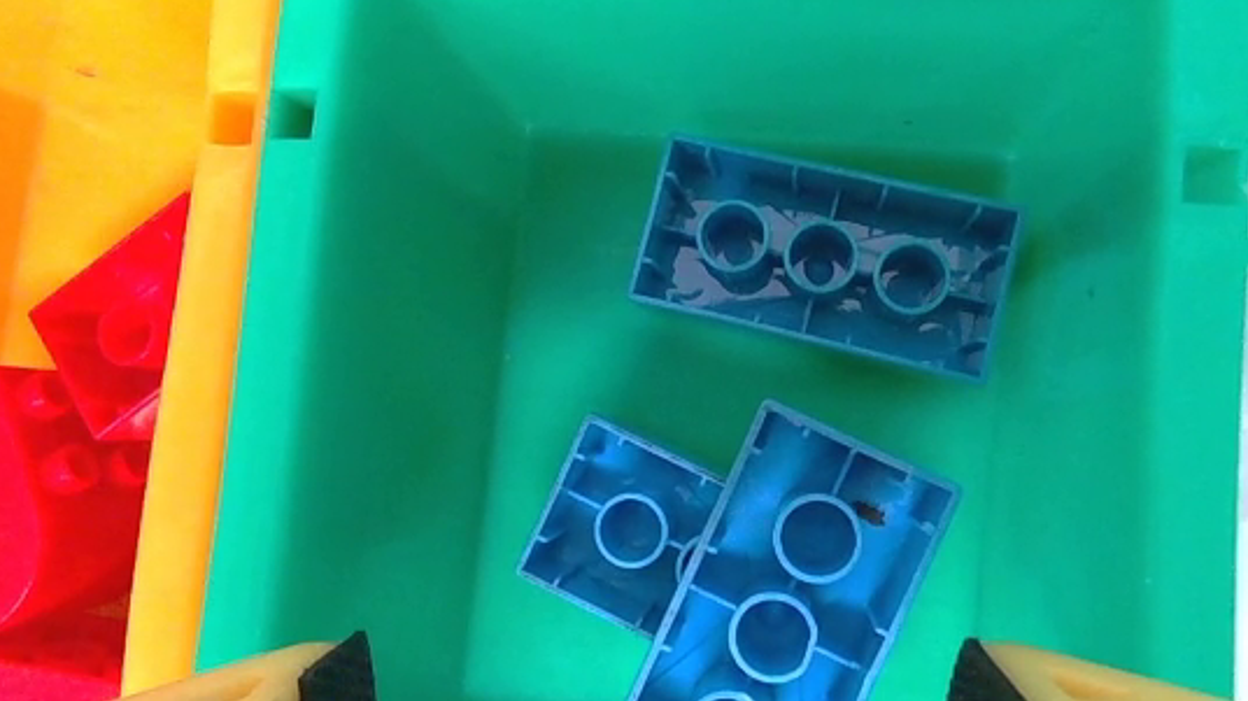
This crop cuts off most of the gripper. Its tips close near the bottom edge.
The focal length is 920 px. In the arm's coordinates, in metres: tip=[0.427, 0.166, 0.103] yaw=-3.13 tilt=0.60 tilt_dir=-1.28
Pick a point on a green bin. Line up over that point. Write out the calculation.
Green bin: at (420, 241)
Spot straight below the gripper: (715, 608)
Offset right in the image ~ -0.045 m
Offset up in the image ~ 0.059 m
Image right, in the arm's axes = (cos(yaw), sin(yaw)) = (cos(-3.13), sin(-3.13)) = (-1.000, -0.012)
Image up, in the arm's axes = (-sin(yaw), cos(yaw)) = (0.012, -1.000)
Move = offset right * image right + offset up * image up = -0.045 * (-1.000, -0.012) + 0.059 * (0.012, -1.000) = (0.046, -0.058) m
New position = tip + move = (0.427, 0.166) + (0.046, -0.058) = (0.473, 0.108) m
Distance to move = sqrt(0.046**2 + (-0.058)**2) = 0.074 m
Lined up before the move (within 0.02 m)? 0.074 >= 0.02, so no
